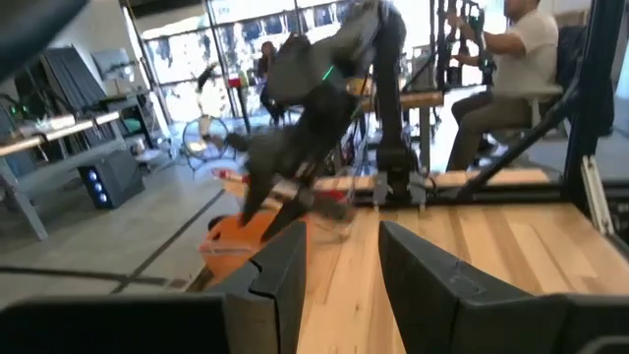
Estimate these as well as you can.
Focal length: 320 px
Which of pixel (29, 159) and pixel (353, 26) is at the greater distance from the camera? Reply in plain English. Looks like pixel (29, 159).
Along the optical axis, what's the offset from pixel (60, 229) to pixel (96, 145)? Reply in plain English. Pixel (96, 145) sits 0.46 meters further back.
Length of the straight line joining pixel (455, 144) and pixel (420, 61)? Reply in plain English. 0.62 meters
Work out how far pixel (420, 61) is from the camera's viewpoint. Reply in plain English. Its depth is about 2.03 meters.
Give the 3D distance separating pixel (353, 26) and pixel (486, 129). Reply in plain English. Roughly 1.87 meters.
How far is pixel (486, 129) from me, looking through this camera? Reply in plain English. Pixel (486, 129) sits about 2.01 meters away.
What's the camera depth reading for pixel (455, 144)? Reply in plain English. It's about 2.20 meters away.
Say how far pixel (96, 145) is from pixel (29, 159). Reply in plain English. Straight line: 0.59 meters.
